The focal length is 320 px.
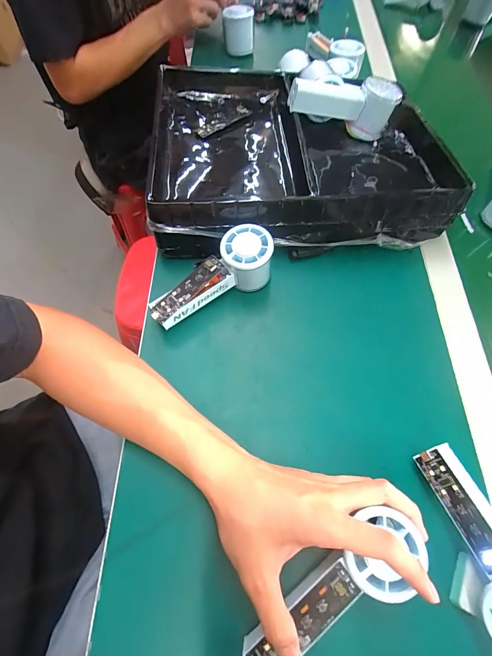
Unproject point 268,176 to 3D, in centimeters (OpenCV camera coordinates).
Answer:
(3.0, -19.7, 41.0)

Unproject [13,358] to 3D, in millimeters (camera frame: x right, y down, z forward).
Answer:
(-190, 25, 258)

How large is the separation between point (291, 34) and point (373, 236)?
630 millimetres

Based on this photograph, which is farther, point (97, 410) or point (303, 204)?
point (303, 204)

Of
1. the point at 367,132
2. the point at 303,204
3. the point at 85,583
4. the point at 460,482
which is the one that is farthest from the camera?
the point at 367,132

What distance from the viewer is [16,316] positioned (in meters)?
0.276

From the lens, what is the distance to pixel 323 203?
349mm

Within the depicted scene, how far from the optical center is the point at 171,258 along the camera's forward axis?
0.403 m

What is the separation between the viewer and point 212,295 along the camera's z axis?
35.5cm

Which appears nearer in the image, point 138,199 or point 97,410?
point 97,410

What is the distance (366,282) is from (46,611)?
52.0 centimetres

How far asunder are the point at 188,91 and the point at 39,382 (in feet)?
1.518

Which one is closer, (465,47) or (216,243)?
(216,243)

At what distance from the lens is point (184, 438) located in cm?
25.8

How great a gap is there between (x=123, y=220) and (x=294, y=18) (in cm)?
65.2

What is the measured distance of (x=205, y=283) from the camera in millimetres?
337

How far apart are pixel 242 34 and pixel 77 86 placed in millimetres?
338

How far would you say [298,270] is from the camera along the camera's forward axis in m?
0.399

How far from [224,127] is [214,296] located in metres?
0.269

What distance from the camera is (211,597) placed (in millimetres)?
275

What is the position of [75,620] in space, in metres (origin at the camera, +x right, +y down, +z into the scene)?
(-0.202, 0.345, 0.372)

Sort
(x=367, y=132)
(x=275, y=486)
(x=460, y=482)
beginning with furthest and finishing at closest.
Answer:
(x=367, y=132)
(x=460, y=482)
(x=275, y=486)

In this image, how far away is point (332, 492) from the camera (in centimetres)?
24.3
